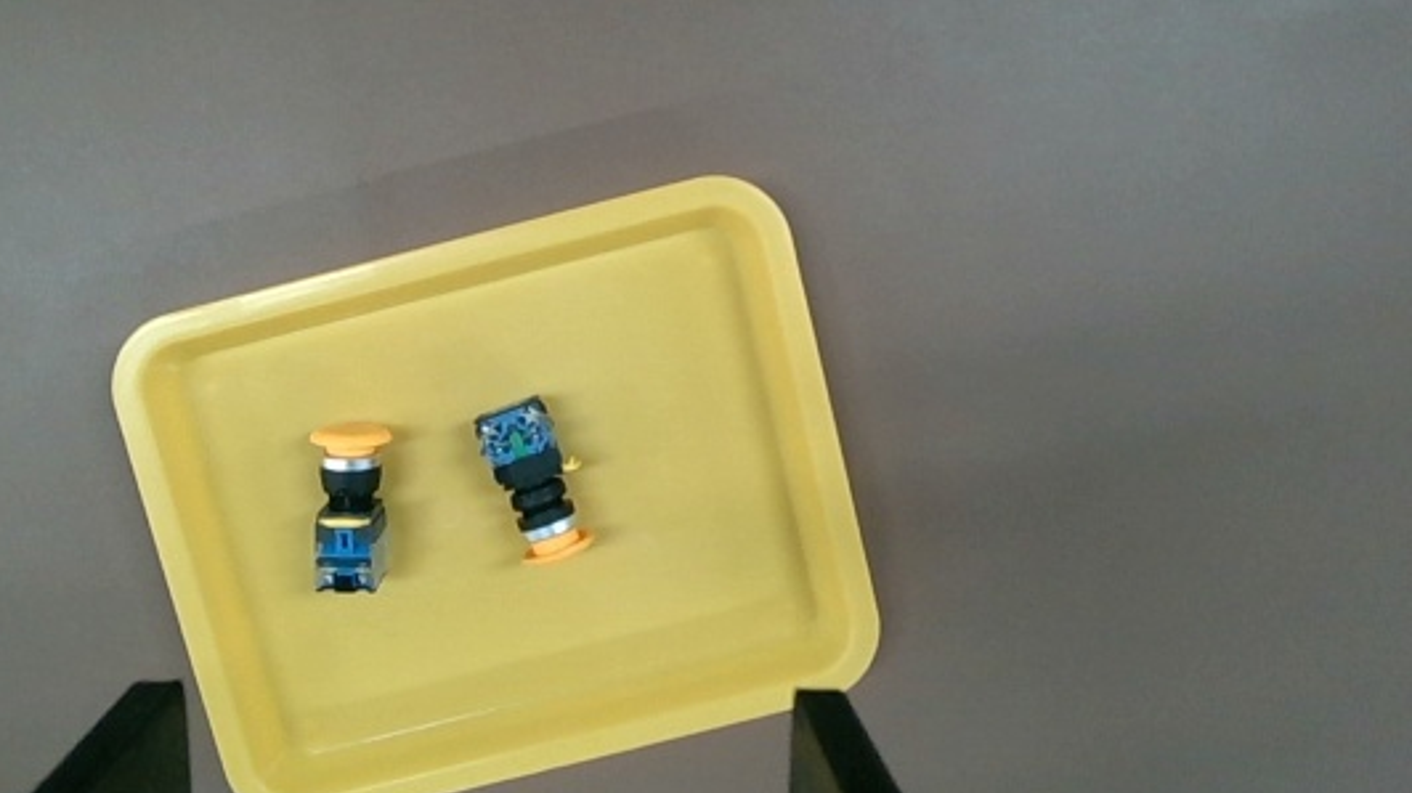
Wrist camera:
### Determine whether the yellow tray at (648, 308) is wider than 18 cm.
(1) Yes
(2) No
(1) Yes

